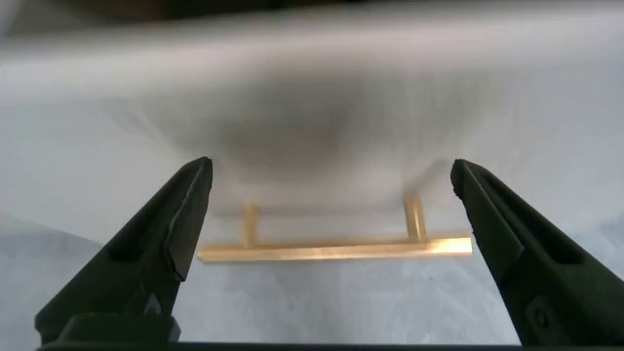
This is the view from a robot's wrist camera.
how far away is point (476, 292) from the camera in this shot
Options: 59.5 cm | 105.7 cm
59.5 cm
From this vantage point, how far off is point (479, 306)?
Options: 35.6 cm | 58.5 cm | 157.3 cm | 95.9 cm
58.5 cm
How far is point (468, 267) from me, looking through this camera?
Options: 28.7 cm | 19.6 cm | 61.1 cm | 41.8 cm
61.1 cm
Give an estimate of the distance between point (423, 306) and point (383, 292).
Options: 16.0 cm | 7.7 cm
7.7 cm
